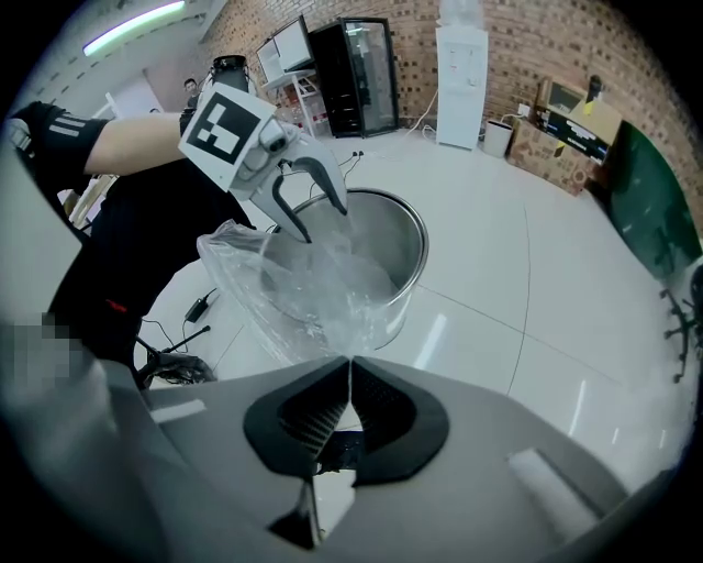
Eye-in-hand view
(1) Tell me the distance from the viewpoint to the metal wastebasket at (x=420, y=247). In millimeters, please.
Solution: 203
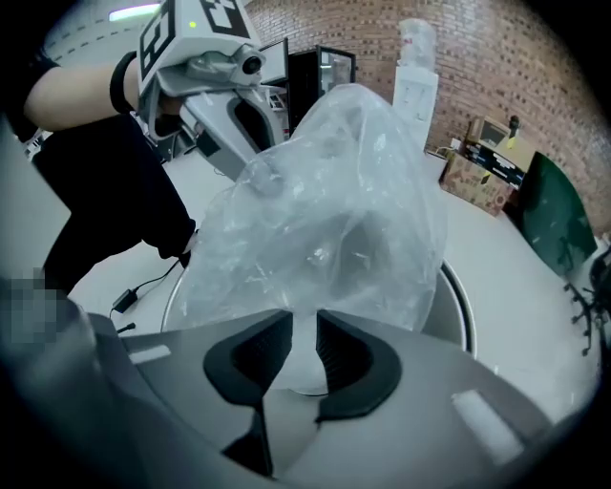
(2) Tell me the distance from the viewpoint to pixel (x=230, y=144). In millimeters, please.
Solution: 82
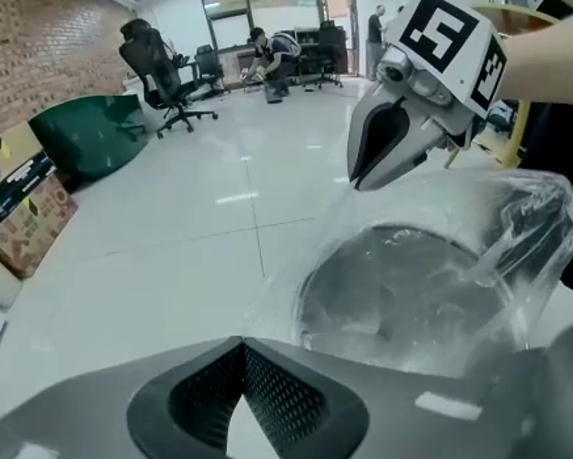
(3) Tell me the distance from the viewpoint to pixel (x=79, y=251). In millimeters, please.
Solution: 610
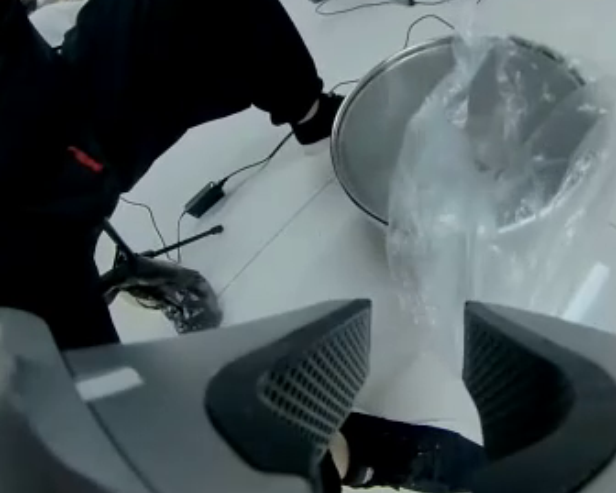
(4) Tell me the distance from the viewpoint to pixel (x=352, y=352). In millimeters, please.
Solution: 106
